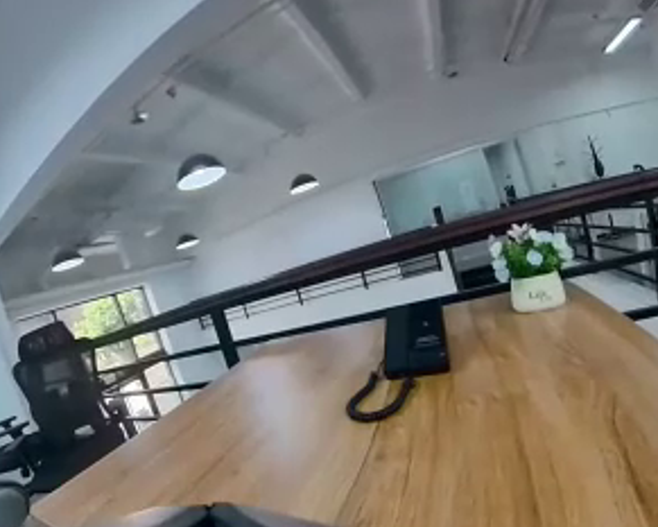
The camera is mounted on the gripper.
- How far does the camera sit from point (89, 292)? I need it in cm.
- 454.5 cm
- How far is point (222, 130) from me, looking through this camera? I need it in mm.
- 4923 mm
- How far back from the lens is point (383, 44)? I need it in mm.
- 4319 mm
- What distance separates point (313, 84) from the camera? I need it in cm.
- 490.5 cm
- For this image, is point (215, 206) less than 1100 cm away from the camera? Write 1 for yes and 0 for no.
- 1
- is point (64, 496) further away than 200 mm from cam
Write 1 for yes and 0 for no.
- 1
